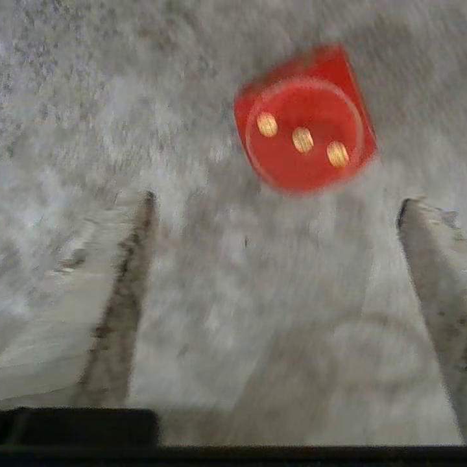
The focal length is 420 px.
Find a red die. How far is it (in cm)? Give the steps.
Pixel: (304, 119)
Edges: (243, 146), (362, 102)
Span in pixels = √((362 − 243)² + (146 − 102)²) = 127 px
Actual span ≈ 4.7 cm
Distance from the camera = focal length × actual span ÷ span in pixels = 420 × 4.7 ÷ 127 = 15.5 cm
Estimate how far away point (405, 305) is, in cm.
25.5
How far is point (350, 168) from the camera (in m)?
0.162
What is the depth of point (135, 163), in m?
0.238
